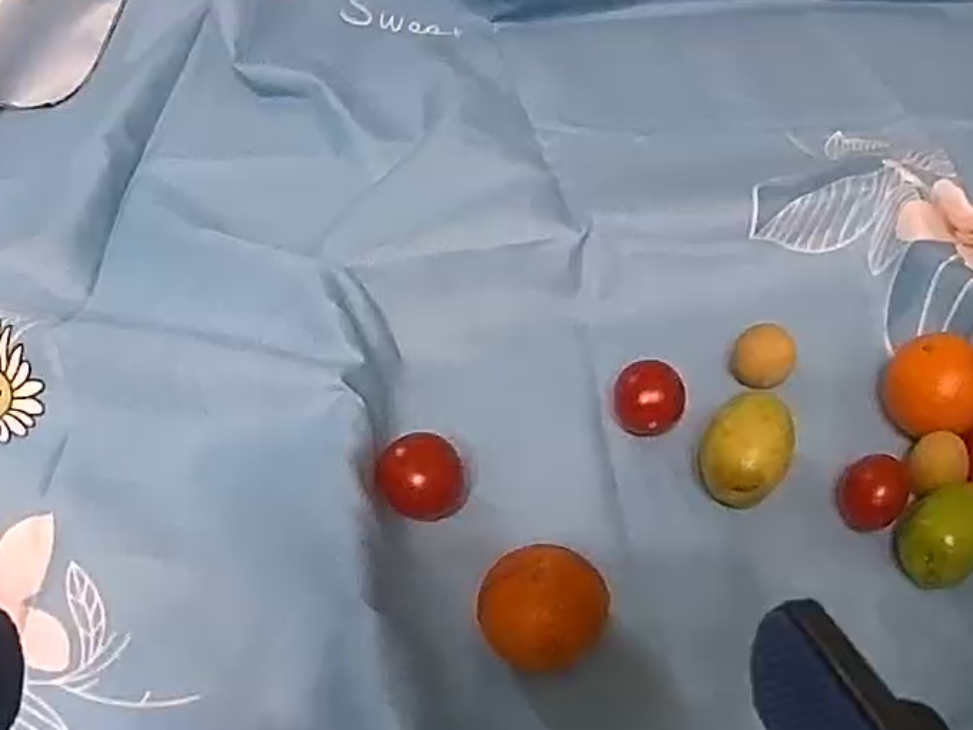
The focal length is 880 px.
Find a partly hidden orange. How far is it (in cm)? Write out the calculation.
Position in the image: (541, 609)
Edge pixels: (477, 608), (608, 608)
Apparent span = 608 - 477 = 131 px
Physical span ≈ 4.1 cm
Distance from the camera = focal length * physical span / apparent span = 880 * 4.1 / 131 = 27.5 cm
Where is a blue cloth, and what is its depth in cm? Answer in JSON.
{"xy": [391, 156], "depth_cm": 44.9}
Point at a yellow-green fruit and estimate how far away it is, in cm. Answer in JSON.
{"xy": [749, 440], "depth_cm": 29.5}
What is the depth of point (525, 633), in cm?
25.6
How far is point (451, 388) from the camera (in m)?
0.361
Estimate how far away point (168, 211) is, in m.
0.441
